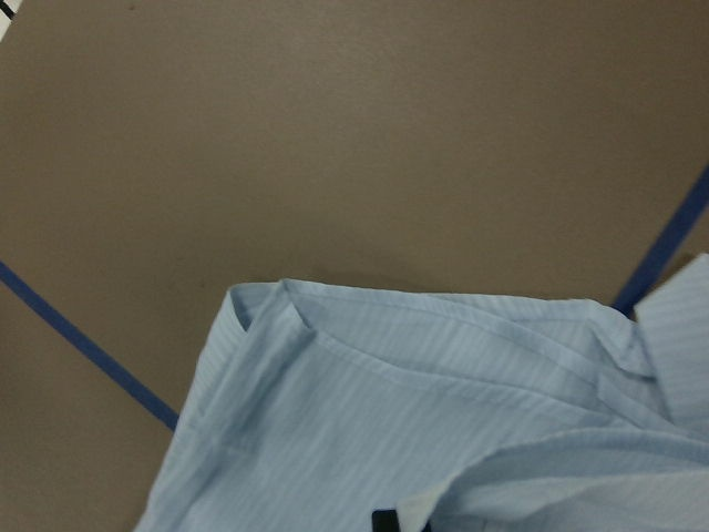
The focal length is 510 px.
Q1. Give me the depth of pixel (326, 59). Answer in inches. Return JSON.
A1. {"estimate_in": 11.0}

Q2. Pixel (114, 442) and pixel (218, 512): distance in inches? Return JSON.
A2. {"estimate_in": 3.0}

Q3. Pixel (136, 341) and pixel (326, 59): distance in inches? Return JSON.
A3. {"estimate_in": 7.6}

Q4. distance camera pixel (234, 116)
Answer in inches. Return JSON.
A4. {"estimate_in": 11.5}

